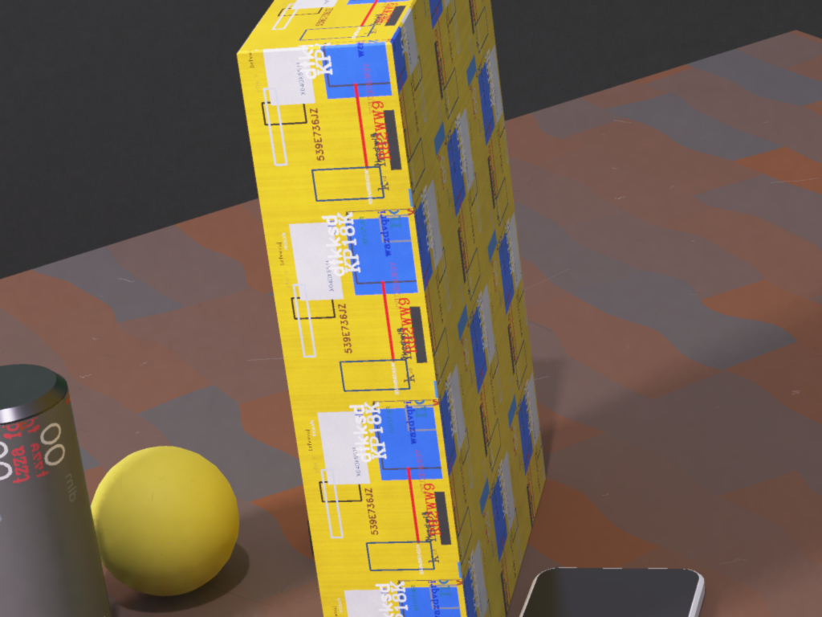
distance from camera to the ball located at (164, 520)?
Approx. 4.0 feet
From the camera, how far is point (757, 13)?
Approx. 14.5 feet
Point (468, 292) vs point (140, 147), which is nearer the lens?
Point (468, 292)
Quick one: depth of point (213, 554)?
Approx. 4.0 feet
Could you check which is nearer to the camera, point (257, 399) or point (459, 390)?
Point (459, 390)
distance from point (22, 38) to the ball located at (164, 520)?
Approx. 12.0 feet
